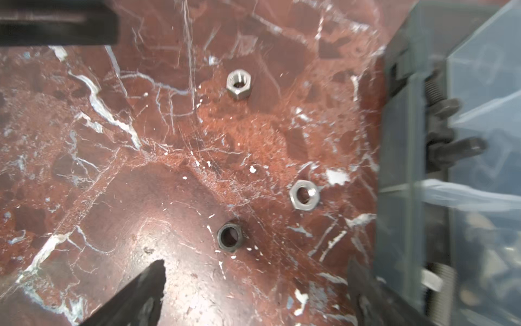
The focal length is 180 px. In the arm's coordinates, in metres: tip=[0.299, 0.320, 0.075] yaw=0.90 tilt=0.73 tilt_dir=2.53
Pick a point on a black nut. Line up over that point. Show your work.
Black nut: at (229, 238)
Where the gripper would land: (255, 248)
Error right in the picture ≈ -0.022 m
Error up in the picture ≈ 0.008 m
Picture right, in the arm's axes = (cos(yaw), sin(yaw)) = (cos(0.90), sin(0.90)) = (0.622, 0.783)
Picture up, in the arm's axes = (-sin(yaw), cos(yaw)) = (-0.783, 0.622)
Move = error right · picture right + error up · picture up = -0.022 · (0.622, 0.783) + 0.008 · (-0.783, 0.622) = (-0.020, -0.012) m
Target = tip + move = (0.299, 0.320) + (-0.020, -0.012) = (0.279, 0.308) m
Length of the move = √((-0.020)² + (-0.012)²) = 0.023 m
Already lined up (within 0.02 m)? 0.023 ≥ 0.02, so no
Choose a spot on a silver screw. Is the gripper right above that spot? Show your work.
Silver screw: at (439, 276)
Where the gripper would land: (255, 248)
Error right in the picture ≈ 0.138 m
Error up in the picture ≈ -0.016 m
Picture right, in the arm's axes = (cos(yaw), sin(yaw)) = (cos(0.90), sin(0.90)) = (0.622, 0.783)
Picture up, in the arm's axes = (-sin(yaw), cos(yaw)) = (-0.783, 0.622)
Move = error right · picture right + error up · picture up = 0.138 · (0.622, 0.783) + (-0.016) · (-0.783, 0.622) = (0.098, 0.098) m
Target = tip + move = (0.299, 0.320) + (0.098, 0.098) = (0.397, 0.418) m
Length of the move = √(0.098² + 0.098²) = 0.139 m
Lined up (within 0.02 m)? 0.139 ≥ 0.02, so no
